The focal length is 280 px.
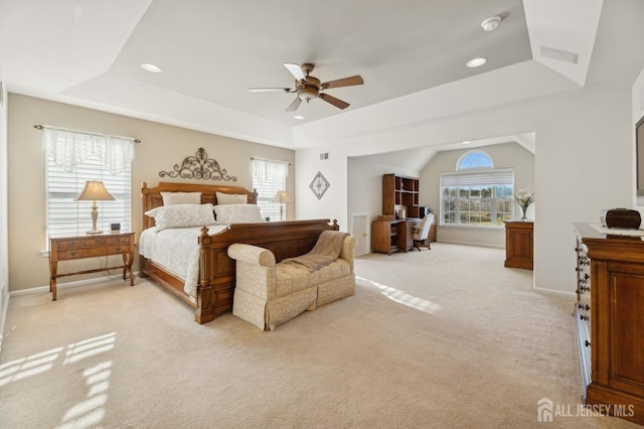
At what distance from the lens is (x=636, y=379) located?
1.48 metres

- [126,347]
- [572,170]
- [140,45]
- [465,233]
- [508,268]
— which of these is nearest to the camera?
[126,347]

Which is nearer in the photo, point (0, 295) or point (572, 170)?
point (0, 295)

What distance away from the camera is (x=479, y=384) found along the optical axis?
1806 millimetres

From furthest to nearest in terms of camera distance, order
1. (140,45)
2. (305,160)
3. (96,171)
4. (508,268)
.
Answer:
(305,160) > (508,268) > (96,171) > (140,45)

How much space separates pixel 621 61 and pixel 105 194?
5849 millimetres

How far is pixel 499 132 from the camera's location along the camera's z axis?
13.0 ft

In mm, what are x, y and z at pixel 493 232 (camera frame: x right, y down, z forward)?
(4713, 484, 7602)

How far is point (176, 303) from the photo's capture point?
128 inches

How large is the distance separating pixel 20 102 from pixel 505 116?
642 centimetres

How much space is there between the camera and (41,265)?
3664mm

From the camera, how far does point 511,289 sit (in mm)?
3805

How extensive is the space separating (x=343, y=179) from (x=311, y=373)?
4441 millimetres

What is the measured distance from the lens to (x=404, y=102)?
4316mm

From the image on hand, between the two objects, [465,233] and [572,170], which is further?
[465,233]

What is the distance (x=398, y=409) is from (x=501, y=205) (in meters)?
7.56

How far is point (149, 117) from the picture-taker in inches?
170

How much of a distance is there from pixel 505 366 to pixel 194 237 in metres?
3.16

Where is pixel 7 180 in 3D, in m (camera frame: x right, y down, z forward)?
(-3.90, -0.42, 3.43)

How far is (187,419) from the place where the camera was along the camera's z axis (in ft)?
4.96

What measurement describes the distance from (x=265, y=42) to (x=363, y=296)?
10.1 feet

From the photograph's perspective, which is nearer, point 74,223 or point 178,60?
point 178,60

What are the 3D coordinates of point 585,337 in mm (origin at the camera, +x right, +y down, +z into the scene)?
(1822, 854, 1916)
